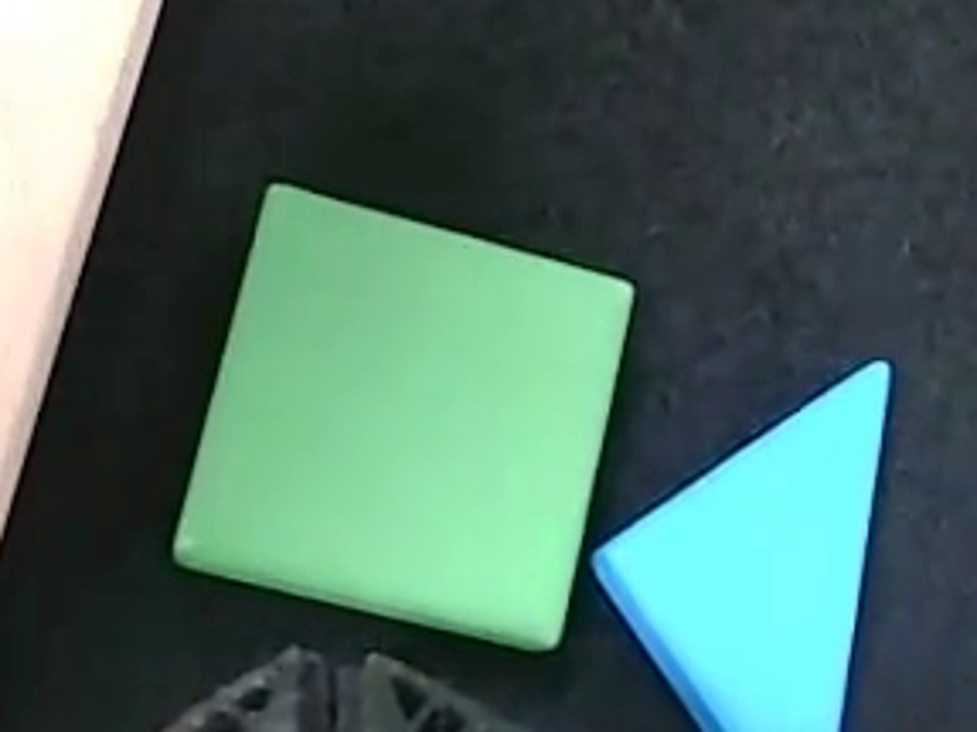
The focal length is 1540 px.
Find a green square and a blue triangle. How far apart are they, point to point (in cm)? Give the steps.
Green square: pixel (410, 417), depth ≈ 14.5 cm
Blue triangle: pixel (764, 590), depth ≈ 14.9 cm
Gap in the image plane ≈ 3.8 cm
Depth gap = 14.9 - 14.5 = 0.4 cm
Total distance = √(gap in the image plane² + depth gap²) = √(3.8² + 0.4²) = 3.8 cm
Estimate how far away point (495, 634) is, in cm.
14.5
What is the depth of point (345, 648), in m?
0.150
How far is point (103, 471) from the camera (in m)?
0.149
